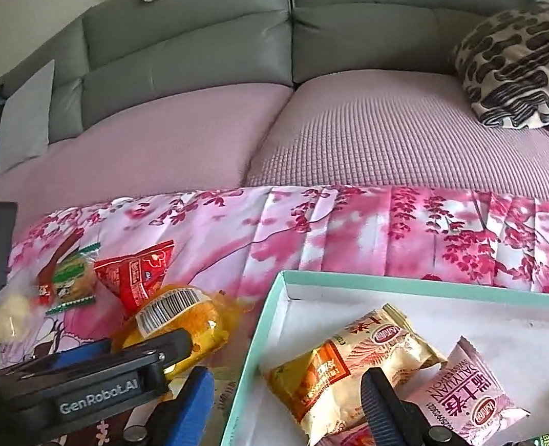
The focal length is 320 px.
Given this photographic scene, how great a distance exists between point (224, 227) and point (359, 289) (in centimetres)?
15.4

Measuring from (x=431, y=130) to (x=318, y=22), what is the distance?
557mm

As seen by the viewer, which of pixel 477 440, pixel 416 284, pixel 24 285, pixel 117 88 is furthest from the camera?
pixel 117 88

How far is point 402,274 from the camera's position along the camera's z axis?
22.6 cm

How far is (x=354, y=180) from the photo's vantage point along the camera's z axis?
35.5cm

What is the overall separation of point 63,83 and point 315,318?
133.8cm

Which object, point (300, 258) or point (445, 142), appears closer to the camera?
point (300, 258)

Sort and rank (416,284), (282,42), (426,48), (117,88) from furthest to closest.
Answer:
(117,88) → (282,42) → (426,48) → (416,284)

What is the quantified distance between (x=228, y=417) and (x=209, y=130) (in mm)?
527

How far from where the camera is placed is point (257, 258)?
0.27m

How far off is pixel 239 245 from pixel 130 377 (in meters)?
0.18

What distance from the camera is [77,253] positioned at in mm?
295

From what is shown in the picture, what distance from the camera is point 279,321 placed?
210 mm

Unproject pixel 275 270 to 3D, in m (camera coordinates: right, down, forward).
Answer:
(0.001, 0.038, 0.254)

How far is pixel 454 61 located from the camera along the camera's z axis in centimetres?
54.2

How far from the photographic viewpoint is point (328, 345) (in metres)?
0.15

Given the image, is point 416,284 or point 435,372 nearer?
point 435,372

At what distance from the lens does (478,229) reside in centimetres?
24.7

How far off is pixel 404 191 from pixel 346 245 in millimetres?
101

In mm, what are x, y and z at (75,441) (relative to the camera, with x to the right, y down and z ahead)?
(-159, 156, 162)

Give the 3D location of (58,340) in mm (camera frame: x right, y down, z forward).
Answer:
(-212, 100, 238)

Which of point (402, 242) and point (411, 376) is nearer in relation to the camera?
point (411, 376)

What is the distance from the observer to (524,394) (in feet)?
0.43
